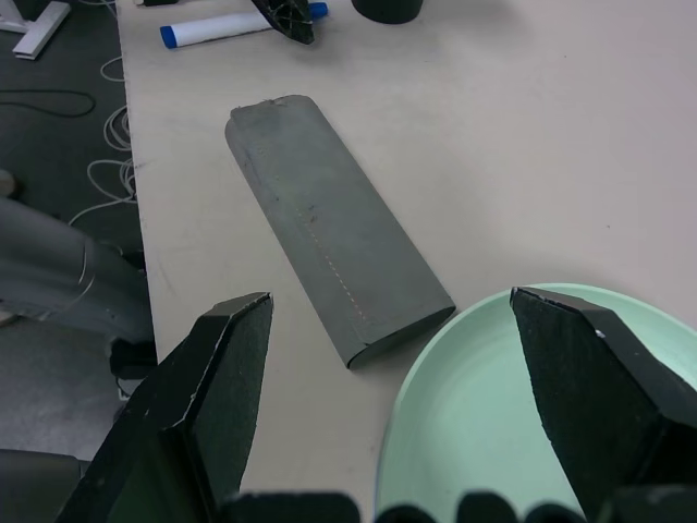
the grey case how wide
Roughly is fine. 6 centimetres wide.
